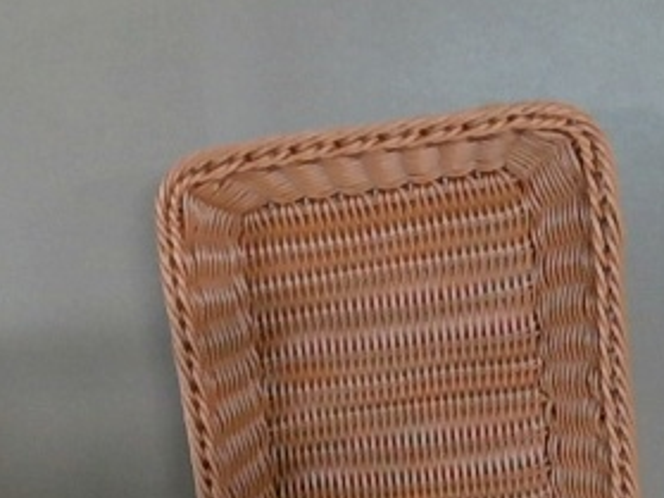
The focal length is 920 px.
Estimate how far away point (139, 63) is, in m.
0.536
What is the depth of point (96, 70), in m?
0.538
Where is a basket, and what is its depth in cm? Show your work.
Pixel: (398, 406)
Edges: (190, 455), (629, 392)
Apparent span = sqrt((629 - 190)**2 + (455 - 392)**2) = 443 px
Actual span ~ 24.5 cm
Distance from the camera = focal length * actual span / apparent span = 920 * 24.5 / 443 = 50.9 cm
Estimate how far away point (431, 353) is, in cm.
55.2
